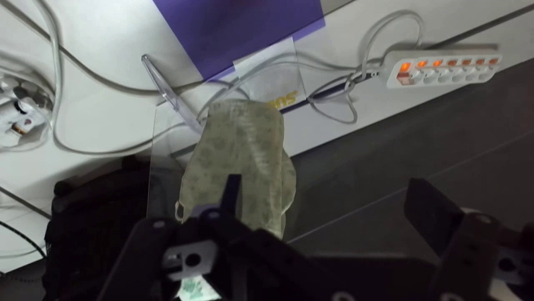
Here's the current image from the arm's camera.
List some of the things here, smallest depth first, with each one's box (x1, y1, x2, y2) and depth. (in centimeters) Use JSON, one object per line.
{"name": "purple paper", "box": [154, 0, 324, 79], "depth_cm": 54.6}
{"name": "clear plastic pen", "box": [141, 54, 203, 134], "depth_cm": 58.7}
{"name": "black backpack", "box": [43, 157, 150, 301], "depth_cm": 65.0}
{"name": "white power strip", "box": [380, 49, 502, 89], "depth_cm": 66.1}

